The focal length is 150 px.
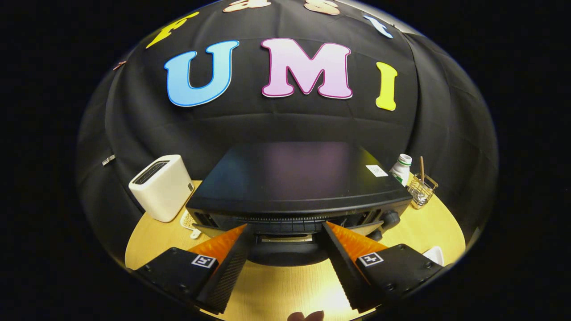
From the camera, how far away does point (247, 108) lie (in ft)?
1.629

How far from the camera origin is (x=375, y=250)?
2.95 inches

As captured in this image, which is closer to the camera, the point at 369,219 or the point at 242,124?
the point at 369,219

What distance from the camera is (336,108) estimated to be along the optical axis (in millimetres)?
542

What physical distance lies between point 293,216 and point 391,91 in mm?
800

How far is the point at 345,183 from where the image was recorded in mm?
192

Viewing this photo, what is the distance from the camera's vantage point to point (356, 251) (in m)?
0.081

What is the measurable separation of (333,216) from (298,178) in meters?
0.079

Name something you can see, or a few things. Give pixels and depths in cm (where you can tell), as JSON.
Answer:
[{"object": "round black knob", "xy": [391, 218], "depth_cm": 17.0}, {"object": "small wire basket", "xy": [422, 189]}, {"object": "small white sticker", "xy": [376, 170], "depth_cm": 21.8}, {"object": "pale wooden table", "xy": [285, 285]}, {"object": "black toaster oven", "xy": [294, 178], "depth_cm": 20.4}, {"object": "white bottle", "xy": [401, 167], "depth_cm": 29.5}]

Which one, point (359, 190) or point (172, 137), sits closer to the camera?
point (359, 190)

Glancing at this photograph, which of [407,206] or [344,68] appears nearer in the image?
[407,206]

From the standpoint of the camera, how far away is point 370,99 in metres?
0.528

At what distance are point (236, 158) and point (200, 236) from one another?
0.878ft

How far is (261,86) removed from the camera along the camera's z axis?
17.99 inches

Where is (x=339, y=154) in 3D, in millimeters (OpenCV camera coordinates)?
(96, -25, 269)

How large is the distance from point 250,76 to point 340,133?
46.1 centimetres

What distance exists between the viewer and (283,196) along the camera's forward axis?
0.172 meters

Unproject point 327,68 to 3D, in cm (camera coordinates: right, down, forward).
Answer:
(14.9, -44.3, 43.7)
